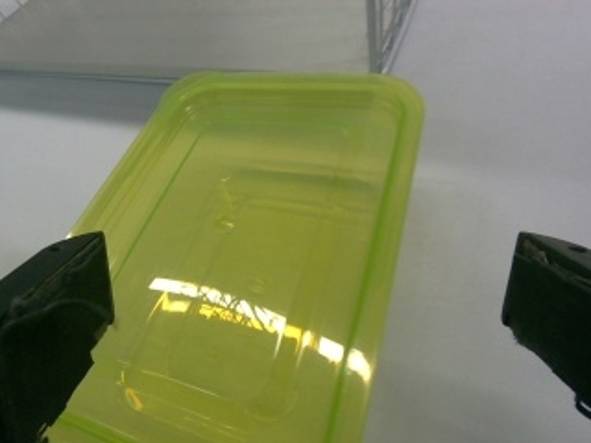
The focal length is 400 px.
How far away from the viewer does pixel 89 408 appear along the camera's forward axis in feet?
0.50

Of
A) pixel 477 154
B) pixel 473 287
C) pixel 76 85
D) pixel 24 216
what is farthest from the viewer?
pixel 76 85

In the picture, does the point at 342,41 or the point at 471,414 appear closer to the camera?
the point at 471,414

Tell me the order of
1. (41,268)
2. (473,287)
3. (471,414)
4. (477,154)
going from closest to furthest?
1. (41,268)
2. (471,414)
3. (473,287)
4. (477,154)

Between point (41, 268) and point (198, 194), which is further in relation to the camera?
point (198, 194)

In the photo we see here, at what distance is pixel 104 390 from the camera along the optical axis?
15.7 cm

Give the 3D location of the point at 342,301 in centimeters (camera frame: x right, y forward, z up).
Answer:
(1.9, 16.3, -3.2)

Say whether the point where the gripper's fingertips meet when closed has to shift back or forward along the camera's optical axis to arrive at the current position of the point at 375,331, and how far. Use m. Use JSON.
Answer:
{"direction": "forward", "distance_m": 0.042}

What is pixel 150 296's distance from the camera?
179 mm

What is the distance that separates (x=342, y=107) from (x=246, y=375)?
15.0 centimetres

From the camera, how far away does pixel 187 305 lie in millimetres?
173

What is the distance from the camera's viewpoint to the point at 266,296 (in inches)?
6.68

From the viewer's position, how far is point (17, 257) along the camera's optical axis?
0.680 ft

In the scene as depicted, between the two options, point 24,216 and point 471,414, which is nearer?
point 471,414

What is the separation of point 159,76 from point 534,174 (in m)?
0.23

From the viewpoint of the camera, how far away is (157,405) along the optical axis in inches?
5.93

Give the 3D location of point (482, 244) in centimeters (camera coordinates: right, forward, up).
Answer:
(7.6, 16.8, -0.9)

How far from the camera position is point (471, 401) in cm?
13.7

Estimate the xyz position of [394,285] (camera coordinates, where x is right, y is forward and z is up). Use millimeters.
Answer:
(40, 165, -26)

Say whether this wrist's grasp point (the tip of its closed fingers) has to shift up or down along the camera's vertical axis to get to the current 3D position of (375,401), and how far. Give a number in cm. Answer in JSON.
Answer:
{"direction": "down", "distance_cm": 5.6}

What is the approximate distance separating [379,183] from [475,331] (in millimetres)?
77

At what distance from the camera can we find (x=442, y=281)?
162 mm

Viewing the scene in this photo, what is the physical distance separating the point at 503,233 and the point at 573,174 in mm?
44

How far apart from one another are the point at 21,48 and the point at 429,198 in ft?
1.17

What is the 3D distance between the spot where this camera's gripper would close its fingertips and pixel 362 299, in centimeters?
6.1

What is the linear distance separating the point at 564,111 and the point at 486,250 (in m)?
0.09

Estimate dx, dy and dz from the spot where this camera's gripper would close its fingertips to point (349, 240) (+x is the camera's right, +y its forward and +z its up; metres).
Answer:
(0.022, 0.066, -0.002)
